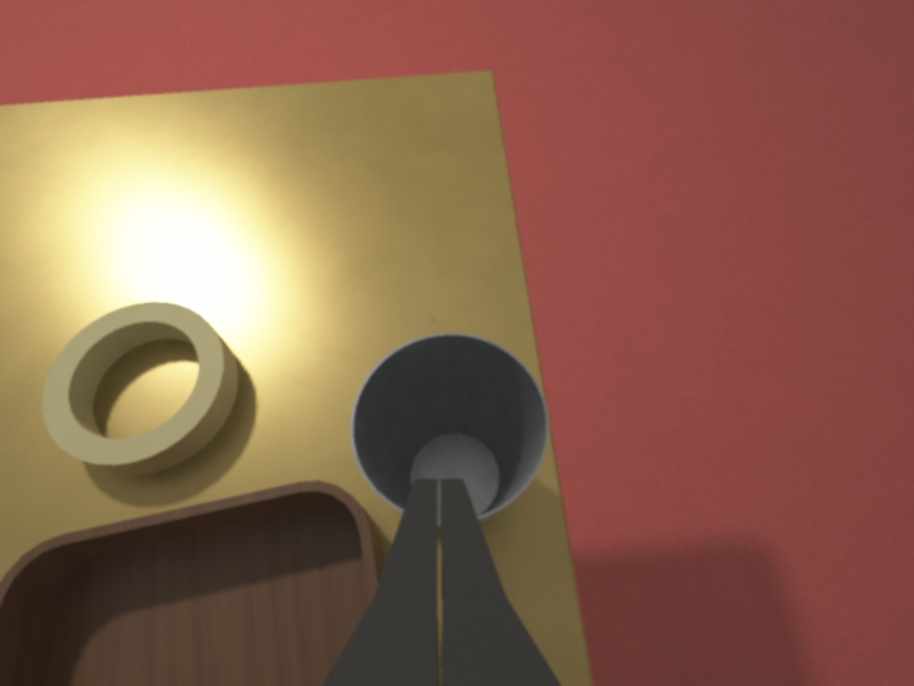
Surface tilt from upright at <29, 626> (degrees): 0
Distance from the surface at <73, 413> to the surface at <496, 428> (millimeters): 246
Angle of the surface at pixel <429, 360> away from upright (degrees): 7
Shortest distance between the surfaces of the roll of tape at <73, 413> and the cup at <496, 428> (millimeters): 113
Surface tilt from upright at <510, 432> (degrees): 10
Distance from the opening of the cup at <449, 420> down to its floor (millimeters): 100
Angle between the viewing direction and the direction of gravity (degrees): 27
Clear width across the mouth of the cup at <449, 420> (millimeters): 82
